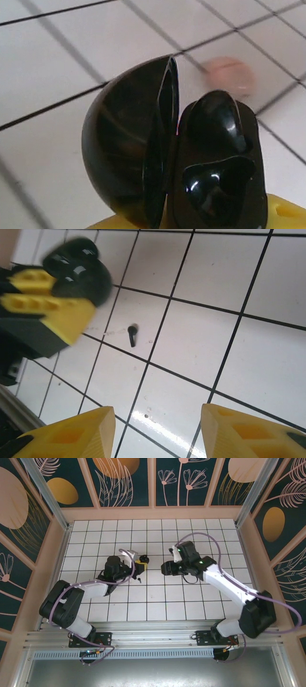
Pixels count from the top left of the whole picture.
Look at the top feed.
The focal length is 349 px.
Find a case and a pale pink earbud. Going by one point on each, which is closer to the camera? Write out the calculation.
Case: at (218, 204), depth ≈ 7.2 cm
Pale pink earbud: at (228, 76), depth ≈ 33.2 cm
Comparison: 7.2 < 33.2
Closer to the camera: case
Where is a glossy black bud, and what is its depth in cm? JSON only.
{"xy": [218, 124], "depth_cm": 8.2}
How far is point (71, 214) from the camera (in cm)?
21.3
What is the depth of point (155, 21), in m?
0.383
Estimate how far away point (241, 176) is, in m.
0.077
